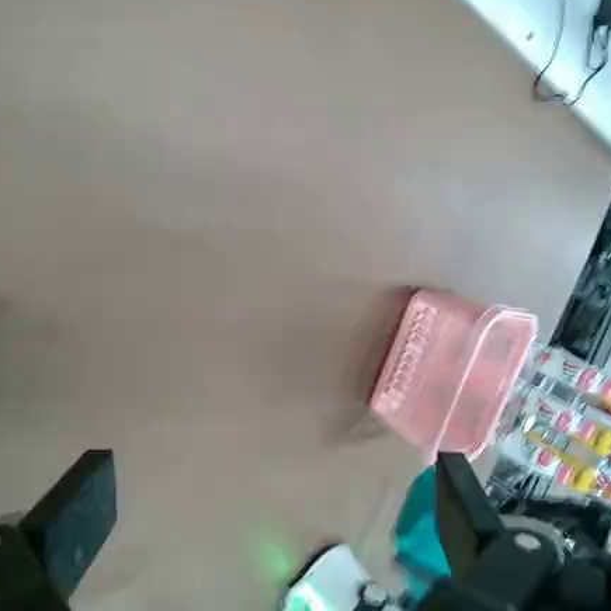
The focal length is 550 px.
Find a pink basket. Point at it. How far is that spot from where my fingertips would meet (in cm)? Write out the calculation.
Where the fingertips would meet: at (278, 458), depth ≈ 15.6 cm
Pink basket: at (455, 357), depth ≈ 82.3 cm
Ahead = object depth - fingertip depth = 82.3 - 15.6 = 66.7 cm
Right of the fingertips ≈ 23.2 cm
Down from the fingertips ≈ 6.4 cm
Distance = √(ahead² + right² + down²) = √(66.7² + 23.2² + 6.4²) = 70.9 cm
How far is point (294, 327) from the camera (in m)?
0.738
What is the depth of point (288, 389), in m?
0.776
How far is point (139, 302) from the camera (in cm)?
56.1
